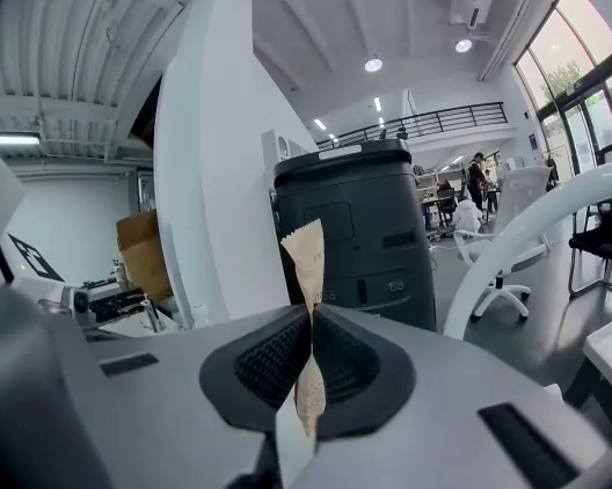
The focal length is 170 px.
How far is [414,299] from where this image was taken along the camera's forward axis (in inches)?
21.29

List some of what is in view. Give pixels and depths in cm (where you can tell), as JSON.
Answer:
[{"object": "wrapper", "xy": [305, 258]}, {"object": "dark grey machine", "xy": [355, 236], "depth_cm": 54.0}]

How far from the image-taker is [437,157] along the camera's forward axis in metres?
4.125

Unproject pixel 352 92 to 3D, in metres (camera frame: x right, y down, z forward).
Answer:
(1.419, -4.653, 4.095)

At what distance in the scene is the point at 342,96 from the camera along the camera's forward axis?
14.158 ft

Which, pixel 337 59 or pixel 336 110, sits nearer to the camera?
pixel 337 59

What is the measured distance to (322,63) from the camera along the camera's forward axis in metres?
3.248

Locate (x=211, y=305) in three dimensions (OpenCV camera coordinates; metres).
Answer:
(-0.233, 0.154, 0.405)

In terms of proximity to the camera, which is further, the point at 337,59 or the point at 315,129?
the point at 315,129

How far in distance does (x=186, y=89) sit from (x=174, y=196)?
0.304 meters

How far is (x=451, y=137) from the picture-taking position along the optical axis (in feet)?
11.283

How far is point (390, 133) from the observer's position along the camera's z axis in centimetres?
452.8

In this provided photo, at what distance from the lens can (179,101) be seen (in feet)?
1.113

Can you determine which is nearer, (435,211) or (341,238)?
(341,238)

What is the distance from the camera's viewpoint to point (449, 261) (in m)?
1.820

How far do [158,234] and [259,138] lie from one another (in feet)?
3.836

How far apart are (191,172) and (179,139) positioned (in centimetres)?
12.2

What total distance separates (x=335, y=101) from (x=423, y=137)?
3.003 metres
